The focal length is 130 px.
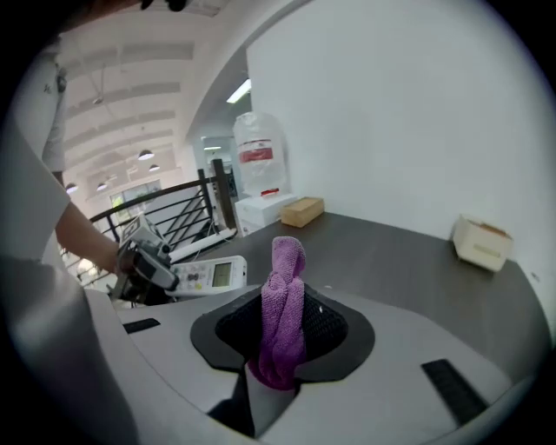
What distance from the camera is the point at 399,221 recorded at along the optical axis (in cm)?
44.5

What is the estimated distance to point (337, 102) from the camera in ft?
1.43

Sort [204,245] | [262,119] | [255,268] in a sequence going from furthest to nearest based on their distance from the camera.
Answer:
[204,245] → [262,119] → [255,268]

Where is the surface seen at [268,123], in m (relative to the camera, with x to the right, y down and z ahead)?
(-0.078, -0.489, 0.572)

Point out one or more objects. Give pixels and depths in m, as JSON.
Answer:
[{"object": "remote", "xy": [209, 275], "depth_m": 0.148}, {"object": "cloth", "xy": [283, 305], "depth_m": 0.083}]

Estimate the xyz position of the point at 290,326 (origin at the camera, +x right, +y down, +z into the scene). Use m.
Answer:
(0.005, 0.077, 0.080)

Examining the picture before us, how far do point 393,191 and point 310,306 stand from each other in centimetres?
57.9

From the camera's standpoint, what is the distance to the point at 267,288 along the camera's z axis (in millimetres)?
88

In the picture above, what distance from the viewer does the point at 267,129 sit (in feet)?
1.89

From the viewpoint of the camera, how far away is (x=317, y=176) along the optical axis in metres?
0.66

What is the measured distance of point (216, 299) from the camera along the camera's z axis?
73 mm

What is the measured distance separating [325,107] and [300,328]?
75.1 cm

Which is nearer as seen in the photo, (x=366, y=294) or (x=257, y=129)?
(x=366, y=294)

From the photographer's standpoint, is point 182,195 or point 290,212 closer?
point 290,212

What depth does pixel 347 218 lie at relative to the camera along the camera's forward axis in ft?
1.95

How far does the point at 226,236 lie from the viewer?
1977 millimetres

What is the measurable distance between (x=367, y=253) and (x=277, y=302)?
1.262ft

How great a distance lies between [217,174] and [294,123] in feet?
5.24
